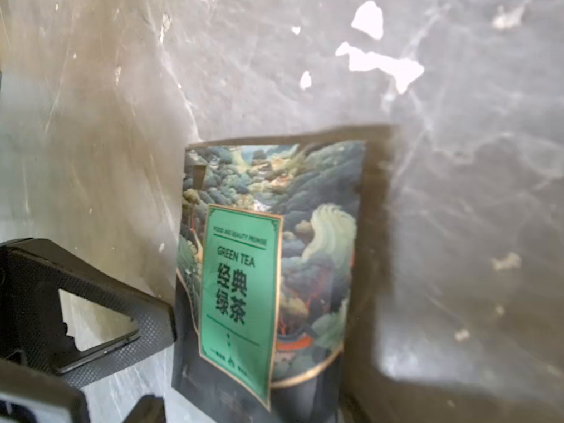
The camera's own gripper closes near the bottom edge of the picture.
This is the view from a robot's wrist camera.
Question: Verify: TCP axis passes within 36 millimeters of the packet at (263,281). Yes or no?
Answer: yes

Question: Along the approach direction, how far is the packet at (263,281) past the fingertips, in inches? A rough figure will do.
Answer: It's 1 inch.

